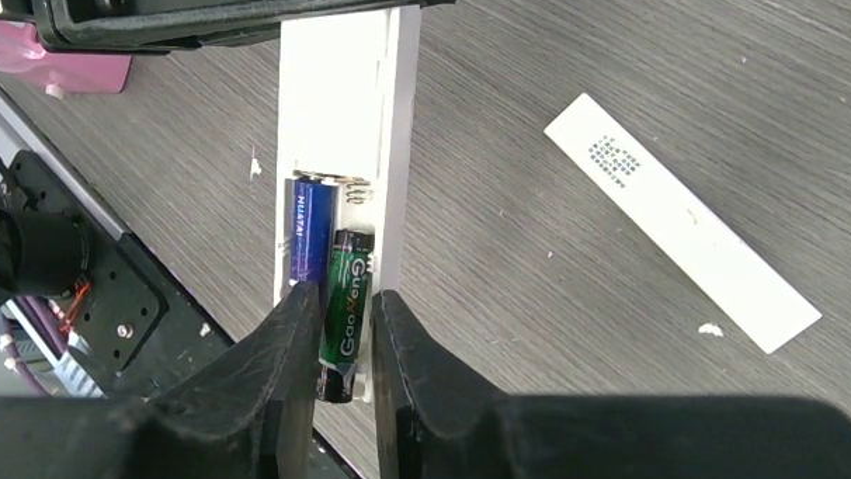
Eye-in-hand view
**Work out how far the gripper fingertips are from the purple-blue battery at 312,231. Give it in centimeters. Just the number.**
1.9

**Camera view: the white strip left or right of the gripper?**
right

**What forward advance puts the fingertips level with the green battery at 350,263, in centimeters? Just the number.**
0.7

